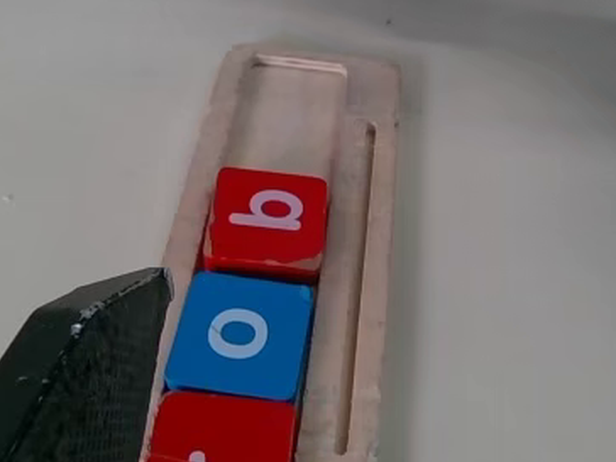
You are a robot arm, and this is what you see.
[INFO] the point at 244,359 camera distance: 6.3 in
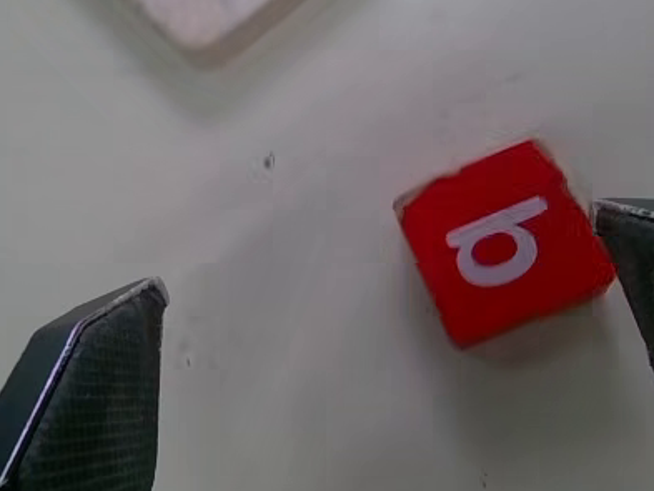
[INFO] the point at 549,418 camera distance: 4.3 in
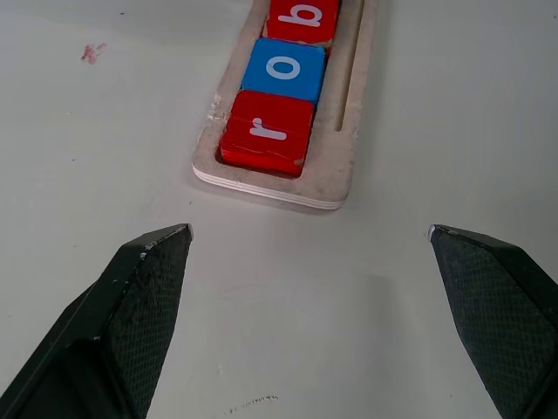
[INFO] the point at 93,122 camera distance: 5.6 in
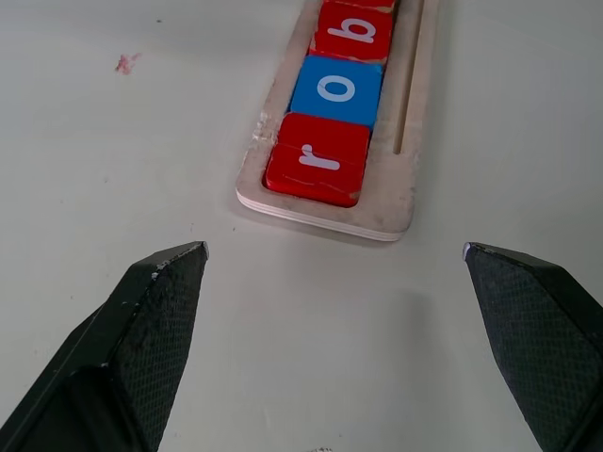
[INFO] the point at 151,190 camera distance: 5.2 in
